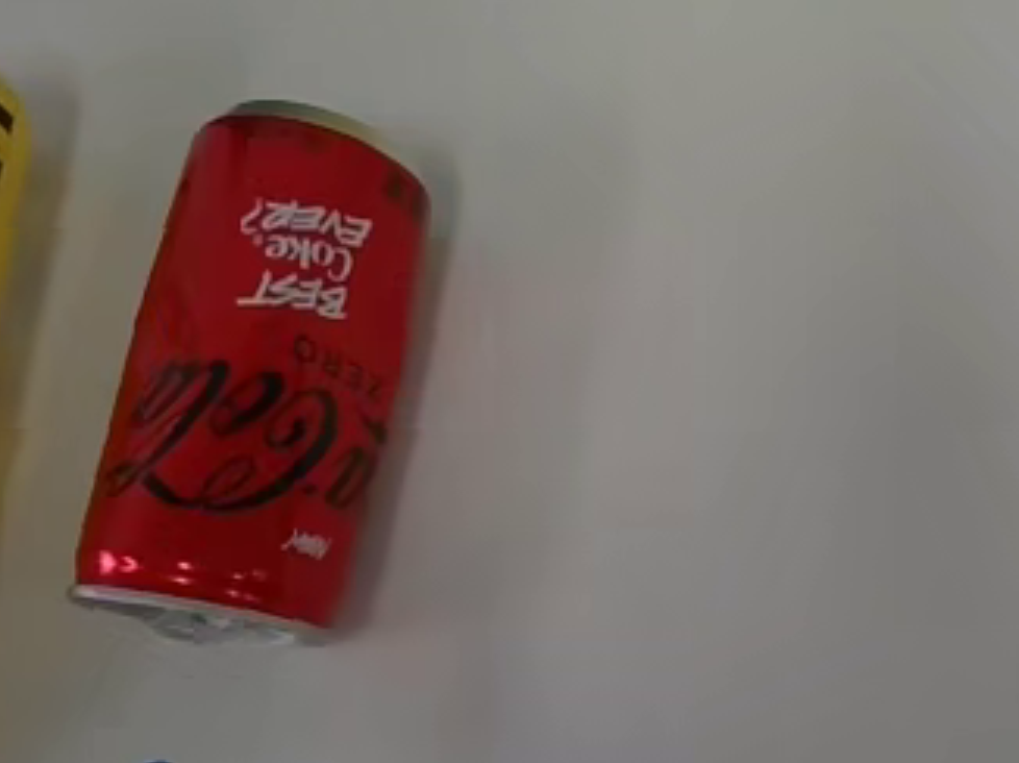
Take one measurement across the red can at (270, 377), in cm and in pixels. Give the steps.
Real span ≈ 5.2 cm
Edge pixels: (133, 343), (390, 408)
Span in the image = √((390 - 133)² + (408 - 343)²) = 265 px
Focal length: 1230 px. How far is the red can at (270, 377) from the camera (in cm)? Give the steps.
Depth = focal length × real span / span in the image = 1230 × 5.2 / 265 = 24.1 cm
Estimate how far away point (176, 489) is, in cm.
22.5
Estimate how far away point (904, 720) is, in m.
0.231
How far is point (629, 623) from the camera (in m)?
0.250
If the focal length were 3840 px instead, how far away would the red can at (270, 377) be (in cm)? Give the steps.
Depth = focal length × real span / span in the image = 3840 × 5.2 / 265 = 75.4 cm
